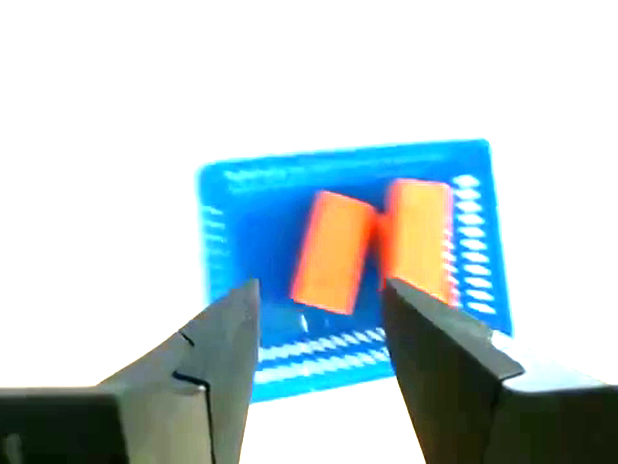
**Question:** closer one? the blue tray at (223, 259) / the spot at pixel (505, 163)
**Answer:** The blue tray at (223, 259)

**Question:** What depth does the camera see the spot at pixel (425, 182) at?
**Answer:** 23.1 cm

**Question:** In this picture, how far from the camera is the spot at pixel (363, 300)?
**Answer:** 26.0 cm

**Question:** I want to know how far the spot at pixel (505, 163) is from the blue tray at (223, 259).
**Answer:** 20.0 cm

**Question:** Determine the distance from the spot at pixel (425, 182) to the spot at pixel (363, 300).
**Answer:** 8.1 cm

